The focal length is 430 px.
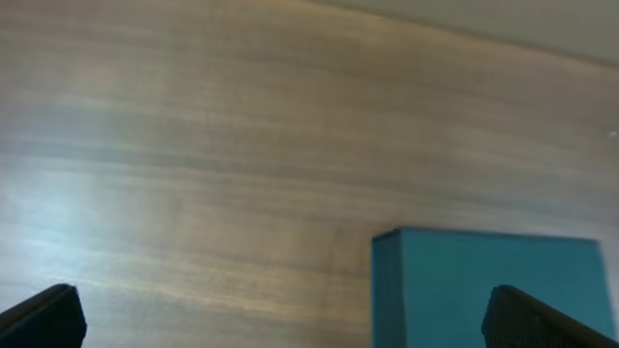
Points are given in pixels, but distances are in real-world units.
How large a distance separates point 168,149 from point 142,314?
0.540ft

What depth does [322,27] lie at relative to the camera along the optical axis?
1.733 feet

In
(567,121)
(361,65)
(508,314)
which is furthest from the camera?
(567,121)

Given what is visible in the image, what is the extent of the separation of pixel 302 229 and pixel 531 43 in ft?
1.331

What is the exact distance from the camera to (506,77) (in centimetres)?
56.0

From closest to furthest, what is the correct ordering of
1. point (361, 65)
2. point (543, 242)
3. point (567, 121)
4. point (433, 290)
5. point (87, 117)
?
point (433, 290)
point (543, 242)
point (87, 117)
point (361, 65)
point (567, 121)

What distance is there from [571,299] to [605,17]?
1.148 feet

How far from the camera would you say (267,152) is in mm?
470

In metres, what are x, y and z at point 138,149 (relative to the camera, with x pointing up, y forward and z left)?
(0.026, 0.443, 0.180)

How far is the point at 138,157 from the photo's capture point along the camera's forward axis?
441 millimetres

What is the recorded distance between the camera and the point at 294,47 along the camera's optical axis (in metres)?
0.513

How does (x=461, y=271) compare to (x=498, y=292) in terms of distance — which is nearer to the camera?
(x=498, y=292)

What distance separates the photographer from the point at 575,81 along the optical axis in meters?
0.579

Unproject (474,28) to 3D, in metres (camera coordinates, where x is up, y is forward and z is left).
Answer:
(0.192, 0.568, -0.217)

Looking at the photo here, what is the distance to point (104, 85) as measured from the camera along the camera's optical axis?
455 millimetres

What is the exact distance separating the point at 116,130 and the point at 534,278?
16.95 inches

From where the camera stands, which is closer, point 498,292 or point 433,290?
point 498,292

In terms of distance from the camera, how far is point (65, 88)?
446mm

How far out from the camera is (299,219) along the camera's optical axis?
456 mm

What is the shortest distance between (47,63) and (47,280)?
23.2 centimetres

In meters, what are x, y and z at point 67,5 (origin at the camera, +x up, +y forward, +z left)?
(0.194, 0.472, 0.280)

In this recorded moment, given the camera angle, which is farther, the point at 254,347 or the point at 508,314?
the point at 254,347

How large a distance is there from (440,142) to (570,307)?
209 mm
